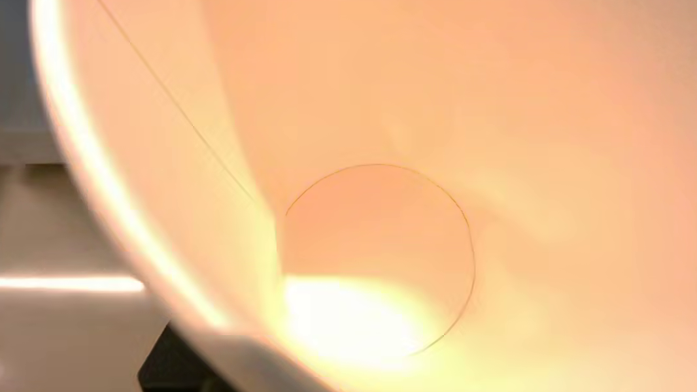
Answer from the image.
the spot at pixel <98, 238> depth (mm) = 285
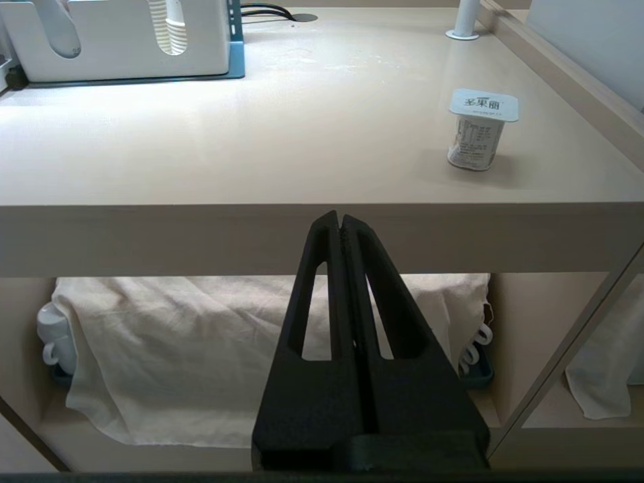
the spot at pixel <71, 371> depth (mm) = 737
